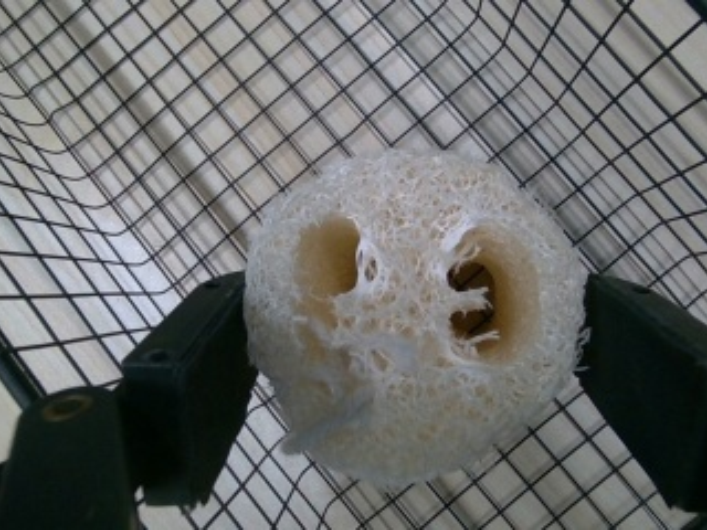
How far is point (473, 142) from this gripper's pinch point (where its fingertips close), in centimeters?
7.8

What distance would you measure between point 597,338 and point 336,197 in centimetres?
5.4

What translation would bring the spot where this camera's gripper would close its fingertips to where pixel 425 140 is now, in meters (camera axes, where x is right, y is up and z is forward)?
(0.012, 0.052, 0.053)

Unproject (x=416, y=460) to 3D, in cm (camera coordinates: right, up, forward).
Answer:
(1.0, -3.1, 7.5)

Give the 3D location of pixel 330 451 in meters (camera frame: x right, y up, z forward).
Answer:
(-0.004, -0.030, 0.077)

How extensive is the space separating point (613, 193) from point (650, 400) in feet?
0.345

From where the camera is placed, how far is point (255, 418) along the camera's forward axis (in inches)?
6.58

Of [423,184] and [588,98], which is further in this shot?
[588,98]

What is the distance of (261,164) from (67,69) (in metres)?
0.084

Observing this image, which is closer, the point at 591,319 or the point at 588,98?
the point at 591,319

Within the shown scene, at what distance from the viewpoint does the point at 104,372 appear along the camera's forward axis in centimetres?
17.3

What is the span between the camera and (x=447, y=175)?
3.01 inches

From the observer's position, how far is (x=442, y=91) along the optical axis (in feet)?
0.539

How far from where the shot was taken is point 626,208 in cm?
15.7

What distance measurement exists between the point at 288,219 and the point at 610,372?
6.2 centimetres

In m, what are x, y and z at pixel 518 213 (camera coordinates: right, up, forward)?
(0.026, 0.008, 0.075)

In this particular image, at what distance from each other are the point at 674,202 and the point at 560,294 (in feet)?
0.369

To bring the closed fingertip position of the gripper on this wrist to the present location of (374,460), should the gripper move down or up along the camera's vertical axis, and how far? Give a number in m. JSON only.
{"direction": "down", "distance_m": 0.022}

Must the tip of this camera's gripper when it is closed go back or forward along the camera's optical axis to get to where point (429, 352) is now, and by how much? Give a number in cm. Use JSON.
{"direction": "back", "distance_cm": 4.0}

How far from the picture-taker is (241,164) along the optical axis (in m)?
0.172

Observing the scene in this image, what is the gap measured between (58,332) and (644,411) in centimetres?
18.4

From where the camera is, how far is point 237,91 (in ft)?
0.571

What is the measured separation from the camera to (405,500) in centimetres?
16.0

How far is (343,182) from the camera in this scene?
0.262ft

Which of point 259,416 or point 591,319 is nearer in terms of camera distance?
point 591,319
